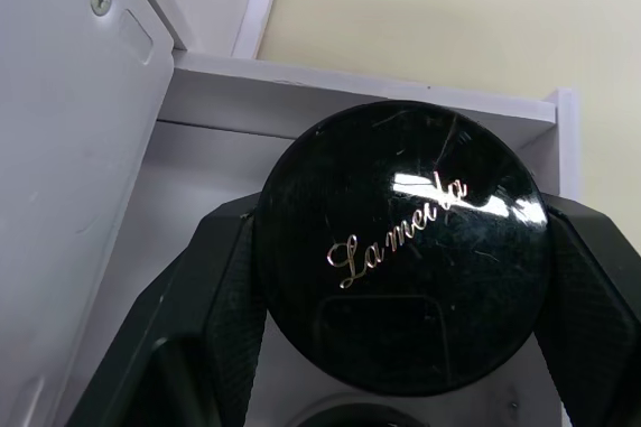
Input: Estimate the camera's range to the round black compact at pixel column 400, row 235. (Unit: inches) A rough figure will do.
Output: 3 in
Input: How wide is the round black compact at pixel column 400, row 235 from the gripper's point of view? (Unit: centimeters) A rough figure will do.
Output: 5 cm
